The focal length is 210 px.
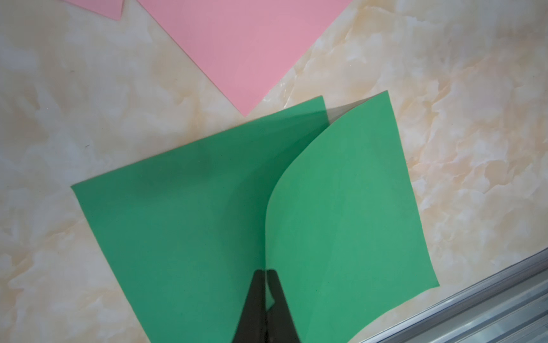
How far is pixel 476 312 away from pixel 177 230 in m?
0.324

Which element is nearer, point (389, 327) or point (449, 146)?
point (449, 146)

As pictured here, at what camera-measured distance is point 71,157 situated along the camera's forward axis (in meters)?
0.138

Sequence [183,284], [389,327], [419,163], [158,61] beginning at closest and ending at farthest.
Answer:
[158,61] < [183,284] < [419,163] < [389,327]

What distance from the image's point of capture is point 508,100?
0.670 feet

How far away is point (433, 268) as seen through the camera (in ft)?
0.740

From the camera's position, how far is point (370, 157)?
0.172 meters

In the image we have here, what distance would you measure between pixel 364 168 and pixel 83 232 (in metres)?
0.211

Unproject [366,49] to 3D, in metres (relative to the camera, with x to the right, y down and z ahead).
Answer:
(0.072, -0.089, 0.166)

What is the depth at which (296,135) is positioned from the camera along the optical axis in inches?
6.49

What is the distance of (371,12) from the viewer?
16.1 centimetres

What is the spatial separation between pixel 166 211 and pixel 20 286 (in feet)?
0.368

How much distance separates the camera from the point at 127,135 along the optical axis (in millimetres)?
142

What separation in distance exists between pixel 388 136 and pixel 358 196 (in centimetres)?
5.7

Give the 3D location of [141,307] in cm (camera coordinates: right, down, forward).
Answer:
(-10.3, 9.8, 16.6)

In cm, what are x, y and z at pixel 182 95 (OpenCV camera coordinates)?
(-6.4, -5.0, 14.4)

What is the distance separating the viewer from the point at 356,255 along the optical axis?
17.5cm

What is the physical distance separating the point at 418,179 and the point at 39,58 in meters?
0.295

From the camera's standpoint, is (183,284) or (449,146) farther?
(449,146)

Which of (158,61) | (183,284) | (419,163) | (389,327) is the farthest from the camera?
(389,327)

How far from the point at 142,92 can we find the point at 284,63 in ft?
0.329

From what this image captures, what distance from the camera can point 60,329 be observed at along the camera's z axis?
159 millimetres

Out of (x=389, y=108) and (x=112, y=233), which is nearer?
(x=112, y=233)
